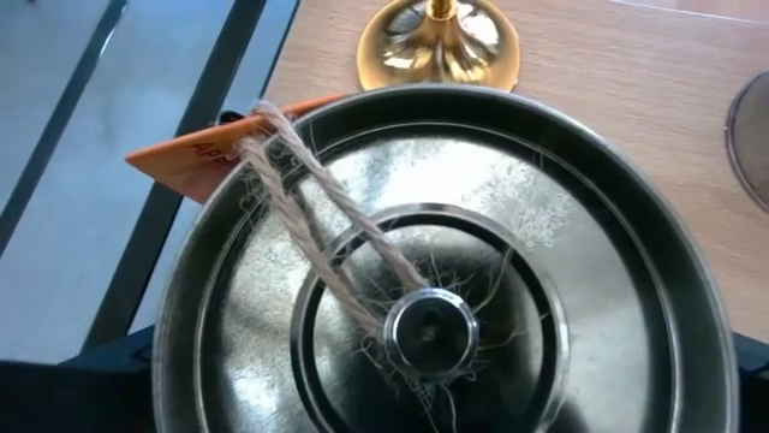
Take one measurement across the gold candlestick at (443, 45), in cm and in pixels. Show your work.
Real span: about 6.4 cm
Opposite edges: (359, 45), (518, 45)
Span in the image = 518 - 359 = 159 px
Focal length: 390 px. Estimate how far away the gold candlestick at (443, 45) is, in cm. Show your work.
Distance from the camera = focal length * real span / span in the image = 390 * 6.4 / 159 = 15.7 cm
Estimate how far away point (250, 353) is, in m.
0.068
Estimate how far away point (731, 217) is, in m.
0.138
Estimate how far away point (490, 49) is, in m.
0.150
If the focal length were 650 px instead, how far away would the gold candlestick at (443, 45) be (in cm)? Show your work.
Distance from the camera = focal length * real span / span in the image = 650 * 6.4 / 159 = 26.2 cm
